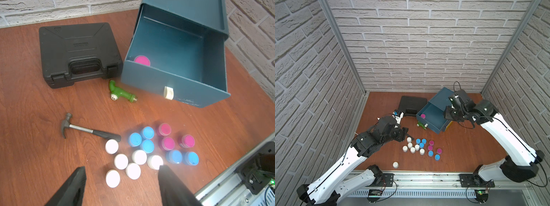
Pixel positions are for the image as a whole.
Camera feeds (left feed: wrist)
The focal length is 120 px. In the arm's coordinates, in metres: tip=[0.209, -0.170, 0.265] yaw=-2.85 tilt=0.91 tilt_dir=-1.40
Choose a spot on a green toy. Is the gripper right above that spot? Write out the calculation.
Green toy: at (121, 91)
Where the gripper would land: (108, 163)
Gap right in the image ≈ 0.030 m
Gap up in the image ≈ 0.195 m
Image right, in the arm's axes = (cos(yaw), sin(yaw)) = (cos(-2.85), sin(-2.85)) = (-0.958, -0.287)
Image up, in the arm's axes = (-sin(yaw), cos(yaw)) = (0.287, -0.958)
Move = gap right × image right + gap up × image up = 0.030 × (-0.958, -0.287) + 0.195 × (0.287, -0.958) = (0.027, -0.195) m
New position = tip + move = (0.209, -0.170) + (0.027, -0.195) = (0.236, -0.365) m
Distance to move = √(0.027² + (-0.195)²) = 0.197 m
Lined up (within 0.02 m)? 0.197 ≥ 0.02, so no
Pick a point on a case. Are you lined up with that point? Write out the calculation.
Case: at (79, 53)
Where the gripper would land: (108, 163)
Gap right in the image ≈ -0.104 m
Gap up in the image ≈ 0.285 m
Image right, in the arm's axes = (cos(yaw), sin(yaw)) = (cos(-2.85), sin(-2.85)) = (-0.958, -0.287)
Image up, in the arm's axes = (-sin(yaw), cos(yaw)) = (0.287, -0.958)
Move = gap right × image right + gap up × image up = -0.104 × (-0.958, -0.287) + 0.285 × (0.287, -0.958) = (0.181, -0.243) m
New position = tip + move = (0.209, -0.170) + (0.181, -0.243) = (0.390, -0.413) m
Distance to move = √(0.181² + (-0.243)²) = 0.303 m
Lined up (within 0.02 m)? 0.303 ≥ 0.02, so no
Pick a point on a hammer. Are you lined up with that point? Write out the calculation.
Hammer: at (83, 129)
Where the gripper would land: (108, 163)
Gap right in the image ≈ -0.074 m
Gap up in the image ≈ 0.083 m
Image right, in the arm's axes = (cos(yaw), sin(yaw)) = (cos(-2.85), sin(-2.85)) = (-0.958, -0.287)
Image up, in the arm's axes = (-sin(yaw), cos(yaw)) = (0.287, -0.958)
Move = gap right × image right + gap up × image up = -0.074 × (-0.958, -0.287) + 0.083 × (0.287, -0.958) = (0.095, -0.058) m
New position = tip + move = (0.209, -0.170) + (0.095, -0.058) = (0.304, -0.228) m
Distance to move = √(0.095² + (-0.058)²) = 0.111 m
Lined up (within 0.02 m)? 0.111 ≥ 0.02, so no
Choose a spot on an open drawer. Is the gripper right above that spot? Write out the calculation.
Open drawer: at (187, 88)
Where the gripper would land: (108, 163)
Gap right in the image ≈ 0.119 m
Gap up in the image ≈ 0.111 m
Image right, in the arm's axes = (cos(yaw), sin(yaw)) = (cos(-2.85), sin(-2.85)) = (-0.958, -0.287)
Image up, in the arm's axes = (-sin(yaw), cos(yaw)) = (0.287, -0.958)
Move = gap right × image right + gap up × image up = 0.119 × (-0.958, -0.287) + 0.111 × (0.287, -0.958) = (-0.082, -0.140) m
New position = tip + move = (0.209, -0.170) + (-0.082, -0.140) = (0.127, -0.310) m
Distance to move = √((-0.082)² + (-0.140)²) = 0.162 m
Lined up (within 0.02 m)? 0.162 ≥ 0.02, so no
